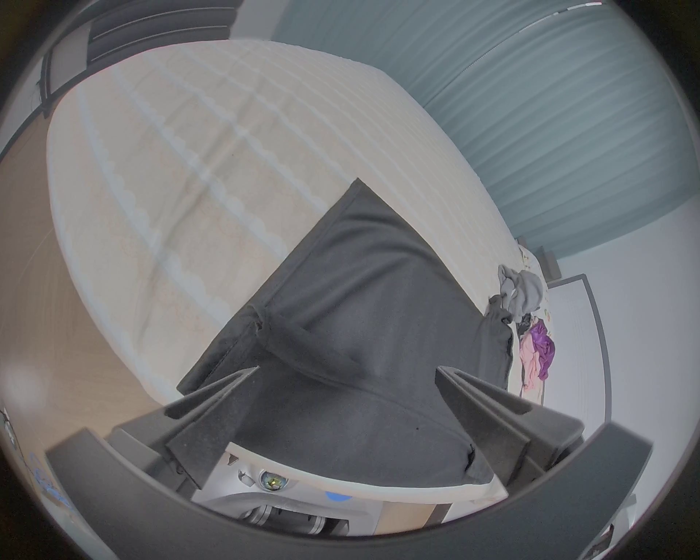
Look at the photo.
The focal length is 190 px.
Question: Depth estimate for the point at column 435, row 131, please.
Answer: 70.6 cm

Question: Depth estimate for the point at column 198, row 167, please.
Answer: 14.4 cm

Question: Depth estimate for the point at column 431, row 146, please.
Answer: 54.0 cm

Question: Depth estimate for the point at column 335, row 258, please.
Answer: 20.2 cm

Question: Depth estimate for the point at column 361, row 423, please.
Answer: 15.8 cm

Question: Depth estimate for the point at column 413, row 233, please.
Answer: 28.6 cm

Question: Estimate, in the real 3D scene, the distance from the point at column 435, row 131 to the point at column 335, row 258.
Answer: 94.6 cm

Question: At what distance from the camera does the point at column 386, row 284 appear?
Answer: 23.2 cm

